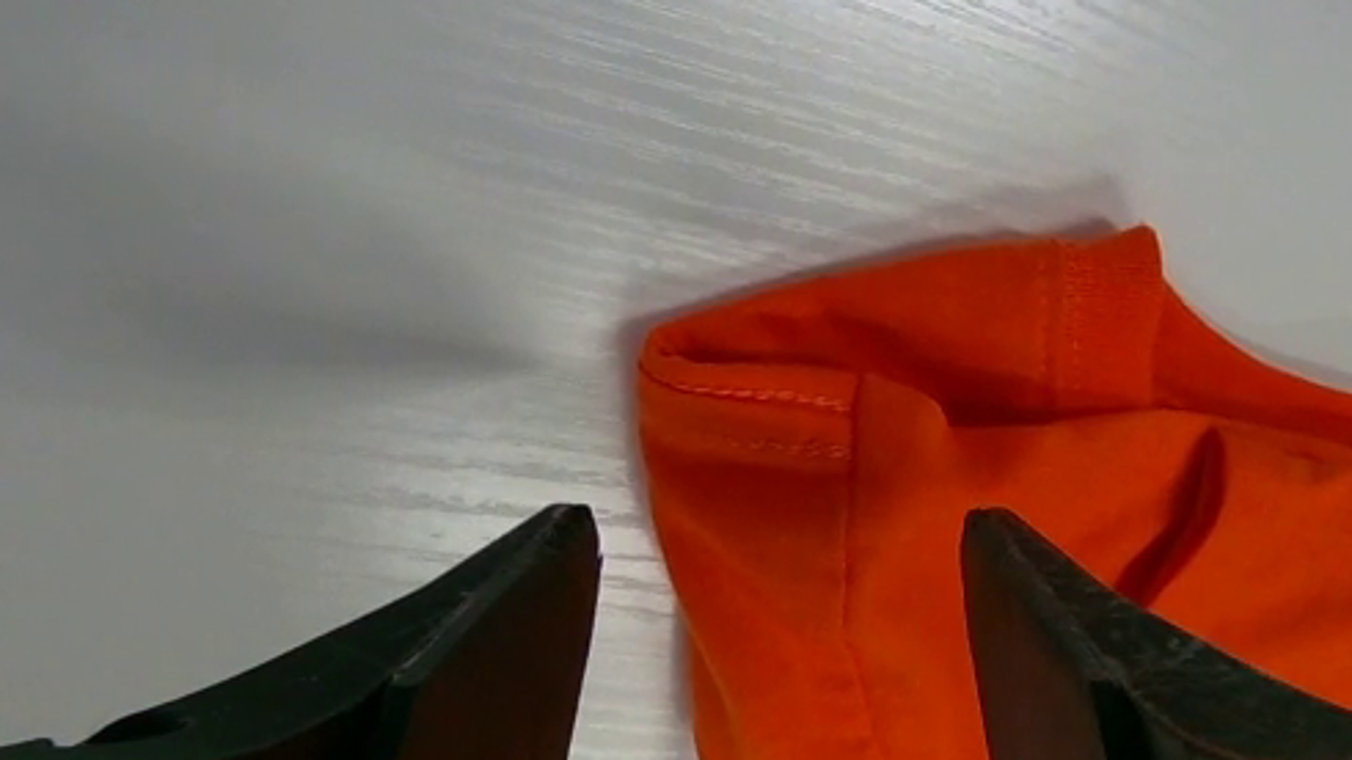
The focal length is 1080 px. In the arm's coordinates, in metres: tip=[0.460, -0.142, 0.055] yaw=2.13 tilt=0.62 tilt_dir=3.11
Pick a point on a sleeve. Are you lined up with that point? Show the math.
Sleeve: pixel (838, 532)
Spot straight below the gripper: (733, 472)
Error right in the image ≈ 0.015 m
Error up in the image ≈ -0.010 m
Image right, in the arm's axes = (cos(yaw), sin(yaw)) = (cos(2.13), sin(2.13)) = (-0.531, 0.848)
Image up, in the arm's axes = (-sin(yaw), cos(yaw)) = (-0.848, -0.531)
Move = error right × image right + error up × image up = 0.015 × (-0.531, 0.848) + (-0.010) × (-0.848, -0.531) = (0.001, 0.018) m
Target = tip + move = (0.460, -0.142) + (0.001, 0.018) = (0.461, -0.124) m
Distance to move = √(0.001² + 0.018²) = 0.018 m
Lined up (within 0.02 m)? 0.018 < 0.02, so yes
